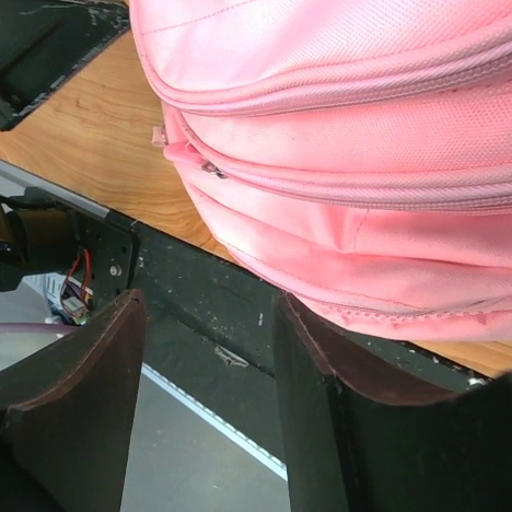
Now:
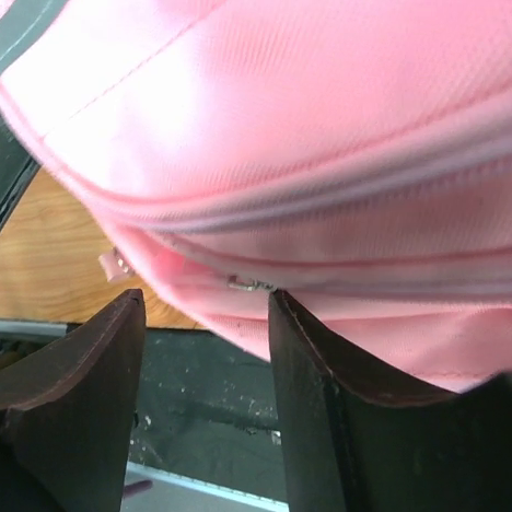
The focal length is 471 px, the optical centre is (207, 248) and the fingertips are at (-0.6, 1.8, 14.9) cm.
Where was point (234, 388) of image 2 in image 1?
[206, 303]
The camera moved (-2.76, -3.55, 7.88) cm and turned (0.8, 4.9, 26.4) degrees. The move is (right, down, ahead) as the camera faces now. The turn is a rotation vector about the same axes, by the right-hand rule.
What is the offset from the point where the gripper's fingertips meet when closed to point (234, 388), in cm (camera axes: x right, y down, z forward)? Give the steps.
Same point in image 1: (206, 303)
Lens distortion: small
Corrected for the turn = (206, 303) rotated by (-0.8, -4.9, -26.4) degrees = (193, 313)
Disparity in y = 313 - 388 = -75 px
Pixels from centre = 313 - 248 = 65 px
Depth = (focal length * move down - pixels from centre * move ahead) / disparity = (471 * (-3.55) - 65 * 7.88) / (-75) = (-1672.05 - 512.2) / (-75) = -2184.25 / (-75) = 29.1 cm
Right of the camera = (x - centre x) * depth / focal length = (234 - 207) * 29.1 / 471 = 1.7 cm
Down from the camera = (y - centre y) * depth / focal length = (388 - 248) * 29.1 / 471 = 8.6 cm
Offset = (right, down, depth) - fingertips = (1.7, 8.6, 29.1) - (-0.6, 1.8, 14.9) = (2.3, 6.8, 14.2) cm
Would closing now pinch that exact spot? no
